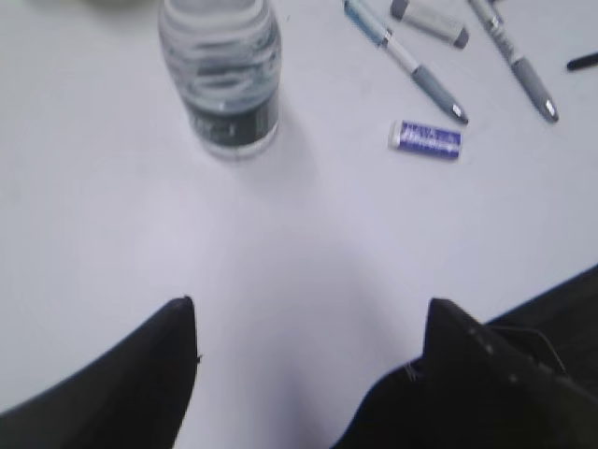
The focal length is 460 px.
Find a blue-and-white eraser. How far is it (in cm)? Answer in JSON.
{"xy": [425, 137], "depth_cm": 32.4}
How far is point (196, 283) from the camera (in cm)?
28.7
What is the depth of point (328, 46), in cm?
34.3
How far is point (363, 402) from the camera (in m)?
0.278
